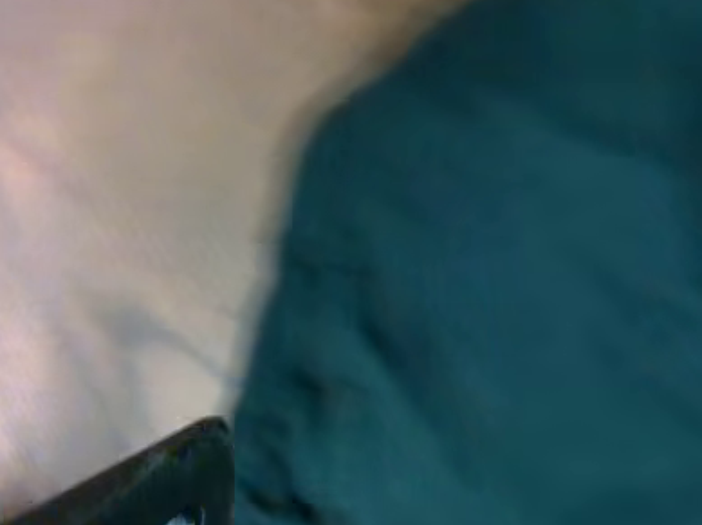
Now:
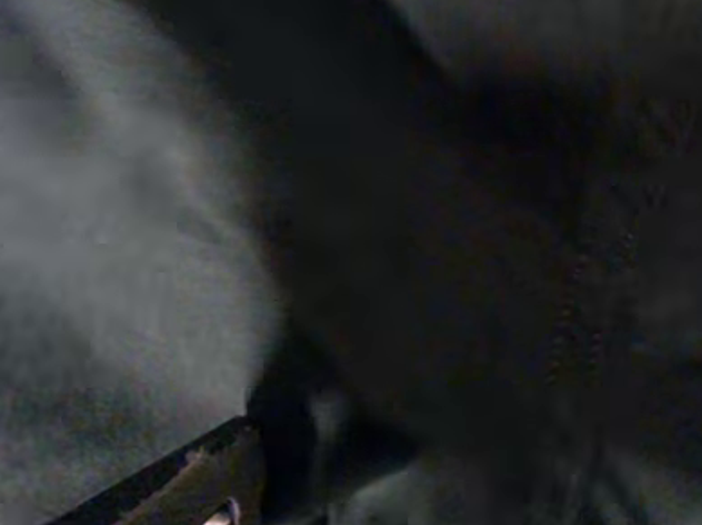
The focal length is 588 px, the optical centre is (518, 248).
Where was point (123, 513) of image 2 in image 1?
on the gripper
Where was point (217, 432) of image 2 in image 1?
on the gripper
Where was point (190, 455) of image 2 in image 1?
on the gripper
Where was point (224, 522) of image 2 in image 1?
on the gripper
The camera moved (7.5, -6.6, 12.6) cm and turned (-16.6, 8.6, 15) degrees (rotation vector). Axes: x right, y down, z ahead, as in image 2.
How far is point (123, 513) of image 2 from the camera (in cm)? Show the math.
Same point in image 1: it moves with the camera, so can't triangulate
Estimated depth ≈ 6.5 cm
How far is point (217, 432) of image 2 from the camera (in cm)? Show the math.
Same point in image 1: it moves with the camera, so can't triangulate
Estimated depth ≈ 8.5 cm
